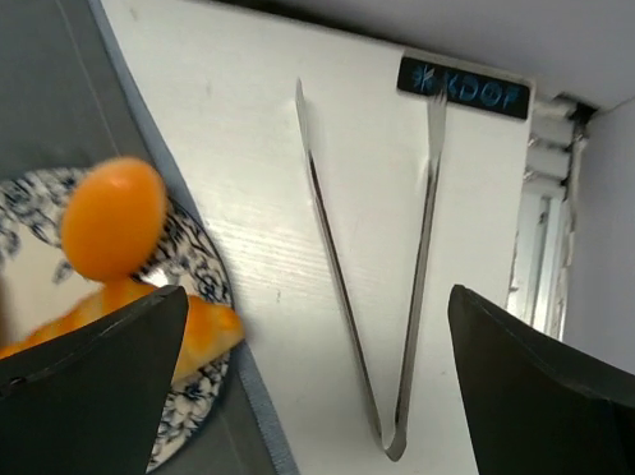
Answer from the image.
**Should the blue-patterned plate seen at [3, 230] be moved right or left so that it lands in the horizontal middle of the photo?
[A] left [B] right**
[B] right

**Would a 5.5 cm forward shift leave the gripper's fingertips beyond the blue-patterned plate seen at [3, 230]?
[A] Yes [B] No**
[B] No

